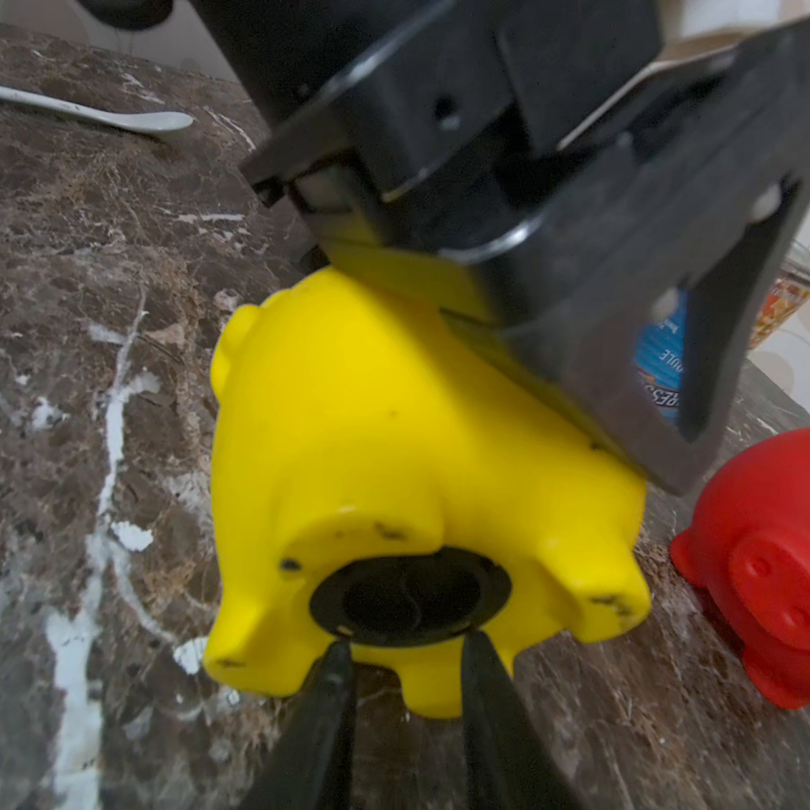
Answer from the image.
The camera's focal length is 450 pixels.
### my fingertips and the white spoon, less than 87 cm apart?
yes

